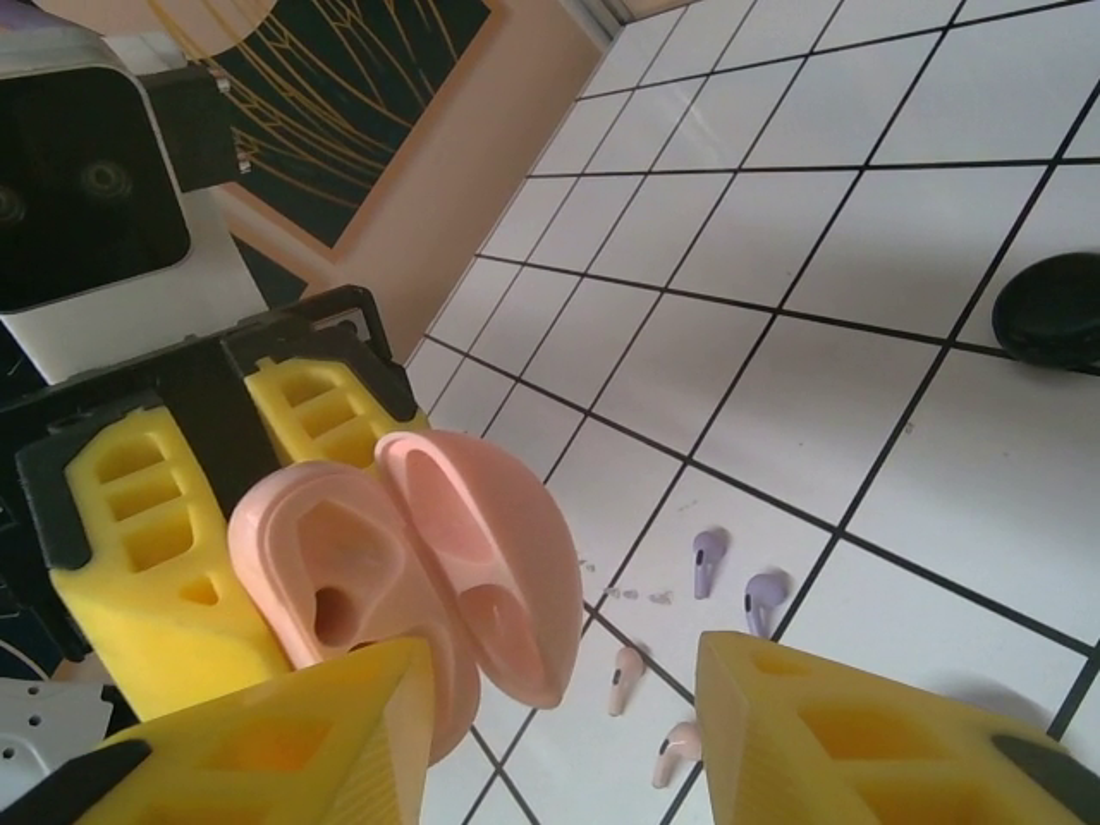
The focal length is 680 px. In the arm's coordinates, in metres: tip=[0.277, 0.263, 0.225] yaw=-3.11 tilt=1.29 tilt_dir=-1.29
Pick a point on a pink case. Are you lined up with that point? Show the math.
Pink case: at (444, 545)
Where the gripper would land if it went straight down: below the picture
Gap right in the picture ≈ -0.012 m
Gap up in the picture ≈ 0.019 m
Picture right, in the arm's axes = (cos(yaw), sin(yaw)) = (cos(-3.11), sin(-3.11)) = (-1.000, -0.032)
Picture up, in the arm's axes = (-sin(yaw), cos(yaw)) = (0.032, -1.000)
Move = gap right × picture right + gap up × picture up = -0.012 × (-1.000, -0.032) + 0.019 × (0.032, -1.000) = (0.013, -0.019) m
Goal = tip + move = (0.277, 0.263) + (0.013, -0.019) = (0.290, 0.244) m
Distance to move = √(0.013² + (-0.019)²) = 0.023 m
Lined up (within 0.02 m)? 0.023 ≥ 0.02, so no
